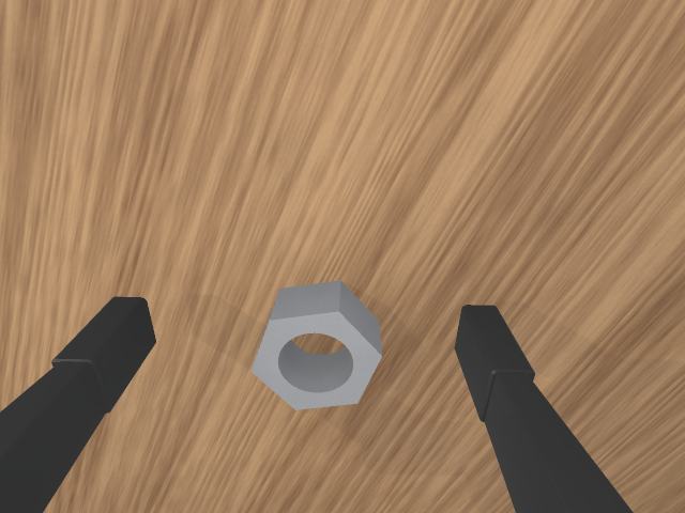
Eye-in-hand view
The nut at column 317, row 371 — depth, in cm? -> Around 12.5 cm.
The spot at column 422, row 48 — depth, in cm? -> Around 9.4 cm.
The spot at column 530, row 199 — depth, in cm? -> Around 10.8 cm.
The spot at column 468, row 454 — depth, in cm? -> Around 15.0 cm.
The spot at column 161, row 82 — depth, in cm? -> Around 9.8 cm.
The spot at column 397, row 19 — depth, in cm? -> Around 9.1 cm.
